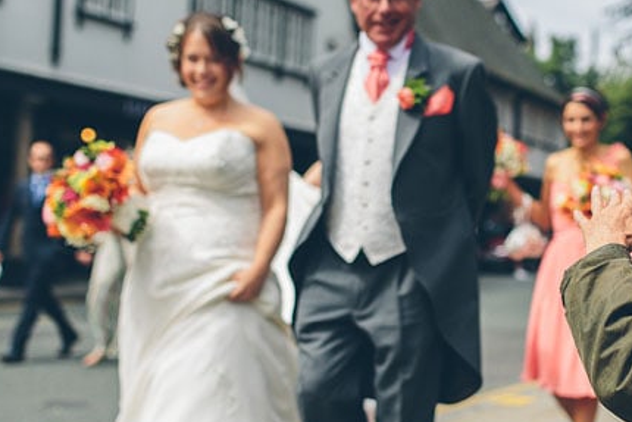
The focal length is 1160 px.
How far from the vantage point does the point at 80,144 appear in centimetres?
2421

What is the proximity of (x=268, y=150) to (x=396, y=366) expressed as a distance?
3.71 feet

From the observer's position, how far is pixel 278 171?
4889mm

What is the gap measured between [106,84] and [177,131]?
1852 cm

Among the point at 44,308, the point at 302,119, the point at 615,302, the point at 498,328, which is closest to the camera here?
the point at 615,302

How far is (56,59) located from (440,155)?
1831cm

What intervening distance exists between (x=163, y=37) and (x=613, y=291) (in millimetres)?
23275

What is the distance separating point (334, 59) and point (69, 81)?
18.0 meters

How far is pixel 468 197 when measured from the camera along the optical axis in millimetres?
4556

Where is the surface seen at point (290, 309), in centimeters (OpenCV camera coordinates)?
(-13, 51, 605)

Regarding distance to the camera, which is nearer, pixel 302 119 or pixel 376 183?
pixel 376 183

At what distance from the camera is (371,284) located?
436 cm

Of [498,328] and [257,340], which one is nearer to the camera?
[257,340]

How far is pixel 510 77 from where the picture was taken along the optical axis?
46.9 m

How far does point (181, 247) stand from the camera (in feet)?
15.7

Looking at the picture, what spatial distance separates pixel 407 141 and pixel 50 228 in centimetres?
171

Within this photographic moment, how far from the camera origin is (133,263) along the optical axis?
4861 mm

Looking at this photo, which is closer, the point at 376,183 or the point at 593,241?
the point at 593,241

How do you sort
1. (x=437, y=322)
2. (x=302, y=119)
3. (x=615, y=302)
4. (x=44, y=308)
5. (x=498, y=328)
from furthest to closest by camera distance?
(x=302, y=119) > (x=498, y=328) > (x=44, y=308) > (x=437, y=322) > (x=615, y=302)

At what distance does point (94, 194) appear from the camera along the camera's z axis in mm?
4823

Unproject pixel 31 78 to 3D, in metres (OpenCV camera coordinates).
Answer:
(-4.94, -2.30, 21.05)

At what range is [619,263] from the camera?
2.20 metres

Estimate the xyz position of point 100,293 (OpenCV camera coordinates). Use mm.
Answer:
(-1941, 751, 10783)
